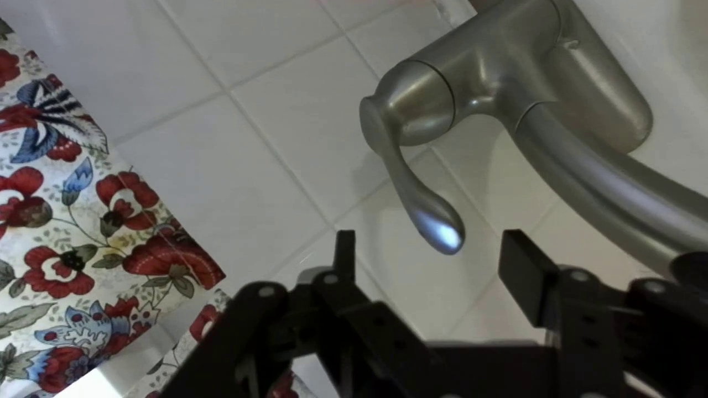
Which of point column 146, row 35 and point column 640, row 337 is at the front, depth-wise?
Point column 640, row 337

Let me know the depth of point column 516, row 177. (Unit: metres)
0.350 m

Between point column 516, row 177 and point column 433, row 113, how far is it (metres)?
0.157 m

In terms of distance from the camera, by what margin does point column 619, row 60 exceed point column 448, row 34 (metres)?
0.047 m

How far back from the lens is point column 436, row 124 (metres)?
0.232 m

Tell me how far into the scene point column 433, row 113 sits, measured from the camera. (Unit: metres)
0.228 m

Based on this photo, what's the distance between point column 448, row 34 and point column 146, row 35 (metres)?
0.186 m

